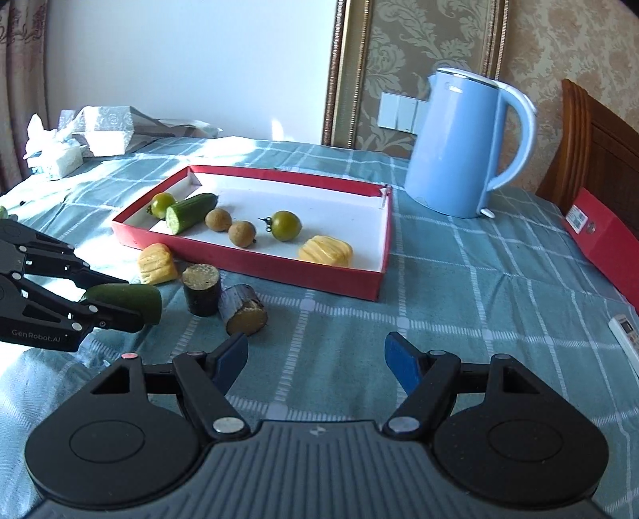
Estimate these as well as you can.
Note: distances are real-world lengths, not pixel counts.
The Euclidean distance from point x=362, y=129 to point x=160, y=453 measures 75 centimetres.
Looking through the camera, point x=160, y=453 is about 4 centimetres away.
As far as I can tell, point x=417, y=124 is 64 centimetres from the camera.
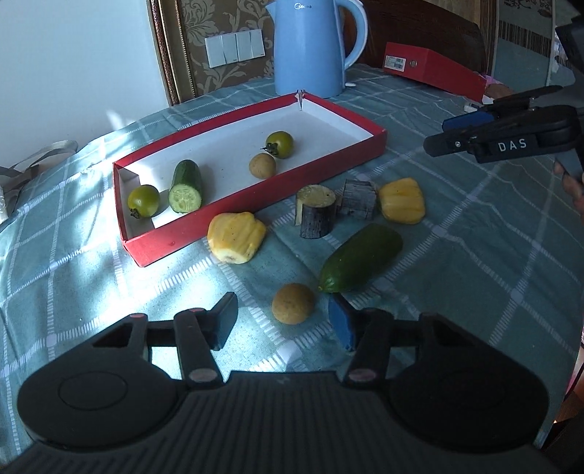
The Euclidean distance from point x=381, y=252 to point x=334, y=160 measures 13 centimetres.
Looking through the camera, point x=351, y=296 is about 19 centimetres away.
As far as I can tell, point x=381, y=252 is 19 centimetres from the camera.
